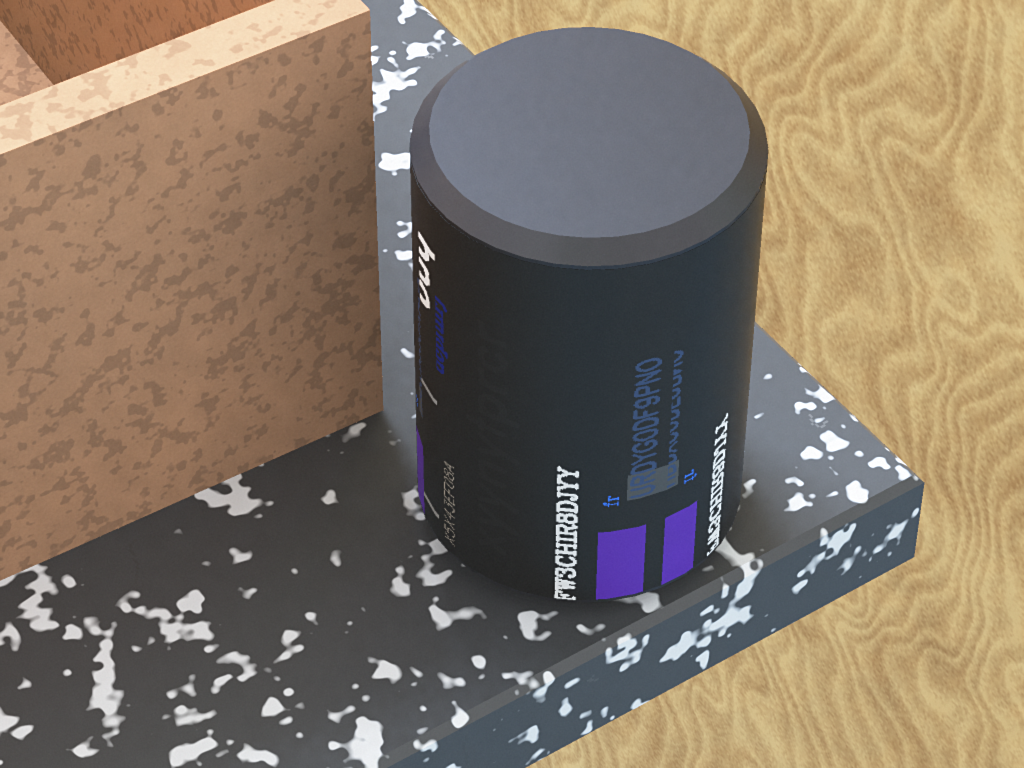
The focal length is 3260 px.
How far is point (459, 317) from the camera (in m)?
0.674
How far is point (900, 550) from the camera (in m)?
0.768
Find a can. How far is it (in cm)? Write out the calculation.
Pixel: (584, 309)
Opposite edges: (589, 27), (589, 601)
Size in the image = 601 - 27 = 574 px
Actual size ≈ 12.6 cm
Distance from the camera = focal length × actual size / size in the image = 3260 × 12.6 / 574 = 71.6 cm
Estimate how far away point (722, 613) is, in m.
0.738
